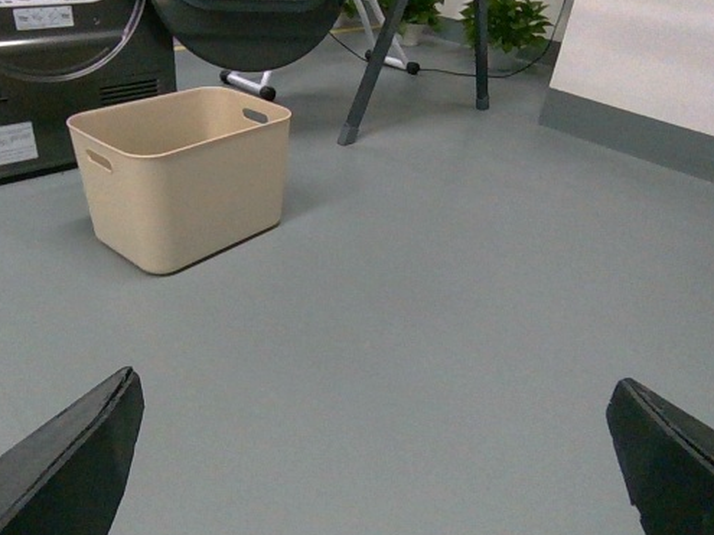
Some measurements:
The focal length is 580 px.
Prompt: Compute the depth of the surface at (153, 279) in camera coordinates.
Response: 1070 millimetres

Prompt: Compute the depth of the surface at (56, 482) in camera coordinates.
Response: 70 millimetres

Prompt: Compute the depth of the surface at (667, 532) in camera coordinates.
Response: 87 millimetres

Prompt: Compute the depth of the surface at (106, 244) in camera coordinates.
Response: 1130 millimetres

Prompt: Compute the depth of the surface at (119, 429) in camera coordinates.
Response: 87 millimetres

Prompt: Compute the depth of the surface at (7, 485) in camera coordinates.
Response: 66 millimetres

